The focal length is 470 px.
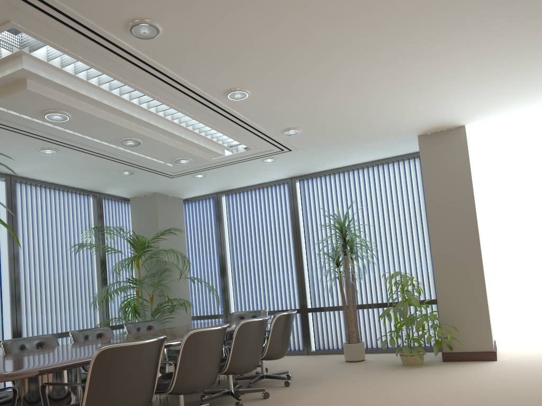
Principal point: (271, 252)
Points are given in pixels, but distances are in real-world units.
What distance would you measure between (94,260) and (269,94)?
467 centimetres

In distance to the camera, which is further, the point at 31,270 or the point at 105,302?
the point at 105,302

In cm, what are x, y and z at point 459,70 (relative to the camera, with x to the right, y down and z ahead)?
(180, -174, 445)

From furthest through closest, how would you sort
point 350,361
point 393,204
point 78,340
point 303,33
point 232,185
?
point 232,185, point 393,204, point 350,361, point 78,340, point 303,33

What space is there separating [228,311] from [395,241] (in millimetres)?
3207

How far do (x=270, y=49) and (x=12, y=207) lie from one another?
457cm

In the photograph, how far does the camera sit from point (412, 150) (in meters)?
7.05

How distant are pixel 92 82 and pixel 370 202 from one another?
4.75 metres

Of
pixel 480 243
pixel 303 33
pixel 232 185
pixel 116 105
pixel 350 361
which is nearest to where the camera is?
pixel 303 33

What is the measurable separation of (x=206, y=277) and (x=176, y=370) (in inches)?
204

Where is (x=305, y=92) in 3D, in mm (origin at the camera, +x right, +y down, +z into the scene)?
(344, -1593, 4632)

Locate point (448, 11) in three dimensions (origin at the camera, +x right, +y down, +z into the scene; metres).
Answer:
(1.31, -1.78, 3.44)

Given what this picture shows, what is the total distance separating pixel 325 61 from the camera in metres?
4.03

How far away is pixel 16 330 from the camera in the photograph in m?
6.28

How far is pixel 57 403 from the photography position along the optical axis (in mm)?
3651

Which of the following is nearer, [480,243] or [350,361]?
[480,243]

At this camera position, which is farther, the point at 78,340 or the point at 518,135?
the point at 518,135

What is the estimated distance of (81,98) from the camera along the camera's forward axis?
4108 mm

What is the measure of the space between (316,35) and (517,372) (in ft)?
13.3

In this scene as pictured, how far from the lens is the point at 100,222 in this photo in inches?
310

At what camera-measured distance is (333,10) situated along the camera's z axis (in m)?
3.31

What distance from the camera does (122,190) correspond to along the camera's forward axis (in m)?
7.89

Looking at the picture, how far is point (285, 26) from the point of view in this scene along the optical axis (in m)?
3.45
